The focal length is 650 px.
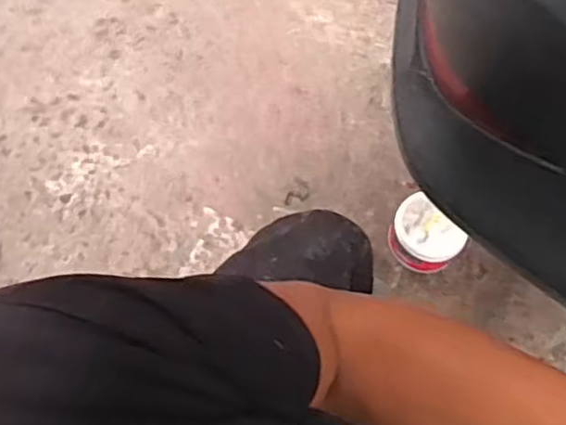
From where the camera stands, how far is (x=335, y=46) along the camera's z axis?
1.124 m

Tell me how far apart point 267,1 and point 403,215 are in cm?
45.9

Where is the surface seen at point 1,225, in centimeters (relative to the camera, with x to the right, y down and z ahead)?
(-41.6, 2.0, 98.1)

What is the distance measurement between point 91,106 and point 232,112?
22.4 cm

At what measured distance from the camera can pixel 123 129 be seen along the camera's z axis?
3.398 ft

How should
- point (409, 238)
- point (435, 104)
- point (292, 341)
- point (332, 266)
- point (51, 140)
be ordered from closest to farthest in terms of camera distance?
point (292, 341), point (435, 104), point (332, 266), point (409, 238), point (51, 140)

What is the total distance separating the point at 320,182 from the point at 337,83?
8.05 inches

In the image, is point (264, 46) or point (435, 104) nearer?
point (435, 104)

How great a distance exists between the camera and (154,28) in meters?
1.099

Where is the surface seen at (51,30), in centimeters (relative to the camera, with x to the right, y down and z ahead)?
(-37.9, -29.8, 108.3)

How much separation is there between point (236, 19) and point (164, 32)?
12.3 centimetres

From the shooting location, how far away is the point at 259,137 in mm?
1025

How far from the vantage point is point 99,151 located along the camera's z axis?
1.020 m

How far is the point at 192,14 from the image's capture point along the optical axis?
110.9 centimetres

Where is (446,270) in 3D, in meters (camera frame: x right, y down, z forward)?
(0.246, 0.087, 0.963)

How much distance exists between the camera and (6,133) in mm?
1025

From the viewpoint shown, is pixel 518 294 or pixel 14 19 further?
pixel 14 19

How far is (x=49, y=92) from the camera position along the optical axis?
1065 mm

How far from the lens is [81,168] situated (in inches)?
39.70

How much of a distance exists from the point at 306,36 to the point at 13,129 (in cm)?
49.7

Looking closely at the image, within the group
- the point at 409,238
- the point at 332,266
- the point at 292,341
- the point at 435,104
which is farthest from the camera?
the point at 409,238

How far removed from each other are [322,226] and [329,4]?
597 mm
